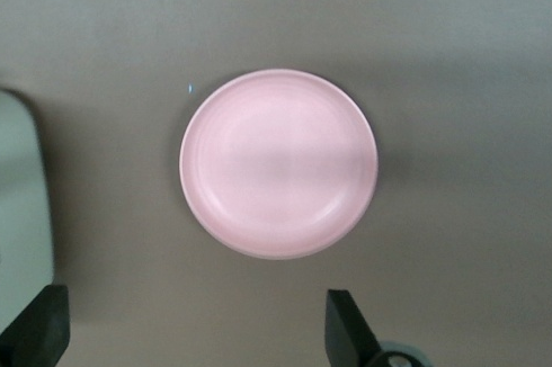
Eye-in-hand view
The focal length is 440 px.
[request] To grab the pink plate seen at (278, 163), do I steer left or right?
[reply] Right, as far as I can tell.
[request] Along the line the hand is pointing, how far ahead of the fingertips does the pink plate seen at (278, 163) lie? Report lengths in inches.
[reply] 12.0 in ahead.
